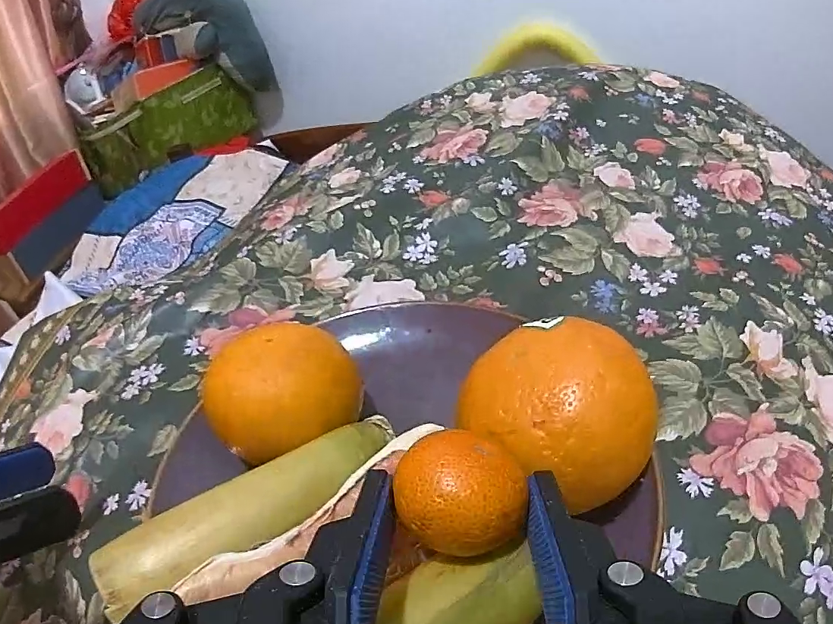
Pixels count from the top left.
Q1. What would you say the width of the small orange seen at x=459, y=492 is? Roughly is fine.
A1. ~32 millimeters

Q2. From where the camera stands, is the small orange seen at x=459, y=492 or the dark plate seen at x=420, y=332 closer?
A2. The small orange

